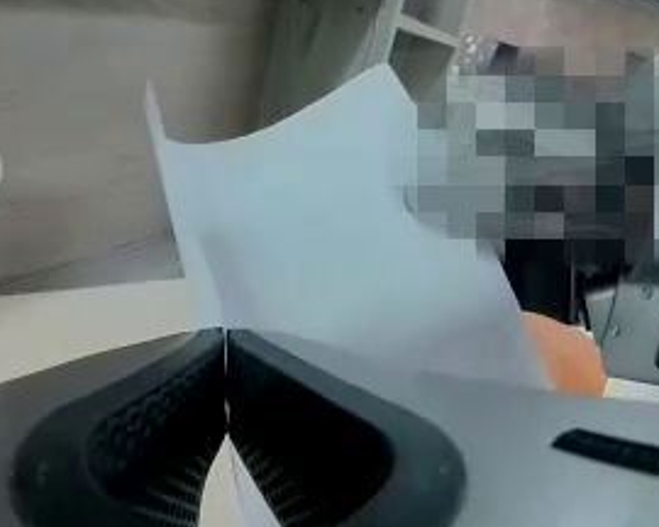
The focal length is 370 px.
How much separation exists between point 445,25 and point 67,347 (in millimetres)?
592

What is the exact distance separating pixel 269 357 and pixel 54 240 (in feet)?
0.927

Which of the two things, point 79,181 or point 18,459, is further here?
point 79,181

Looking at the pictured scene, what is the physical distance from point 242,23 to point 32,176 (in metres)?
0.245

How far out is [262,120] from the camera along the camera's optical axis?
39.5 cm

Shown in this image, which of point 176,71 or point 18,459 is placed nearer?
point 18,459

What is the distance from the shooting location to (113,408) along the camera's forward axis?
6.5cm

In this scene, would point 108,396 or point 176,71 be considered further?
point 176,71

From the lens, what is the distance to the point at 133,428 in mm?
69

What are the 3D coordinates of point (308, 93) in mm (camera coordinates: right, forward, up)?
(-15, 350, 169)

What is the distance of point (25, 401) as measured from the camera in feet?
0.198

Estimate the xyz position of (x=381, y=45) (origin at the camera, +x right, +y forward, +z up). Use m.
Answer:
(0.056, 0.293, 0.186)

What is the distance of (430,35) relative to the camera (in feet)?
1.218

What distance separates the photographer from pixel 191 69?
0.285 meters

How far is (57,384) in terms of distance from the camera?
69mm

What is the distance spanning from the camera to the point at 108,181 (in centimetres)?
28.4

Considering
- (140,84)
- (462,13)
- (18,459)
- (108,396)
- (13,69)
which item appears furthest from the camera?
(462,13)

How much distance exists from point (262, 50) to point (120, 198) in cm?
21.9

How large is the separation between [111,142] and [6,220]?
0.111 metres

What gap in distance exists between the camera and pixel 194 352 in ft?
0.320

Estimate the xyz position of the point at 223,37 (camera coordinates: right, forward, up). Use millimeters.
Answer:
(-93, 292, 211)

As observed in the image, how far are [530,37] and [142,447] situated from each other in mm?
5492

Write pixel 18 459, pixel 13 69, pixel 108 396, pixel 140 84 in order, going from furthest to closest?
pixel 140 84, pixel 13 69, pixel 108 396, pixel 18 459
